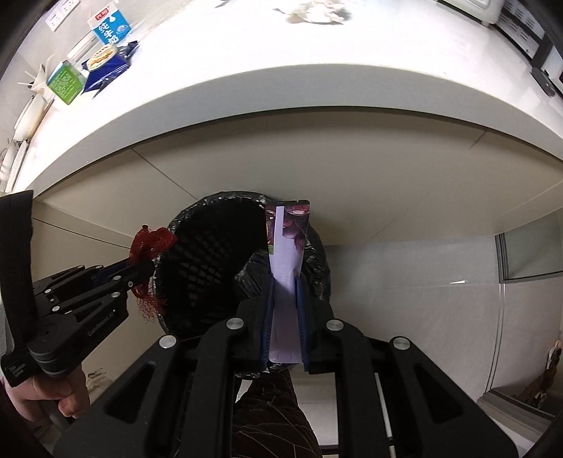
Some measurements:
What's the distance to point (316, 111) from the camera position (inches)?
about 6.2 inches

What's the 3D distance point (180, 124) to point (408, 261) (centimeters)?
about 95.8 centimeters

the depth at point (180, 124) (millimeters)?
about 139 millimeters

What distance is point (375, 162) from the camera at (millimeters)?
about 230 millimeters

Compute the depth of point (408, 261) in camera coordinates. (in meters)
about 0.841 meters

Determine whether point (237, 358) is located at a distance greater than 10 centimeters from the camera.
no

